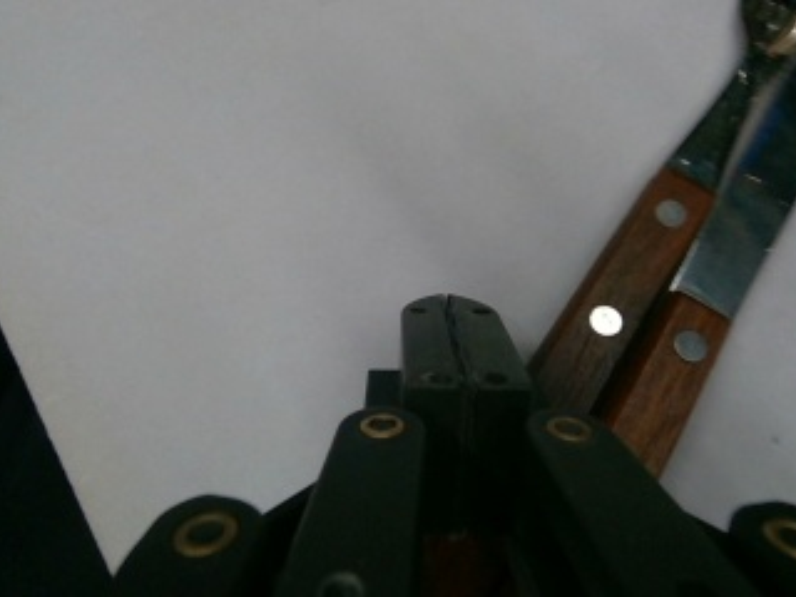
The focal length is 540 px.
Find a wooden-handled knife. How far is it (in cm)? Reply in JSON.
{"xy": [633, 342], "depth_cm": 9.9}
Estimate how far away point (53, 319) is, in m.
0.120
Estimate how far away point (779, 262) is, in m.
0.110
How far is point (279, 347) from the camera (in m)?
0.114
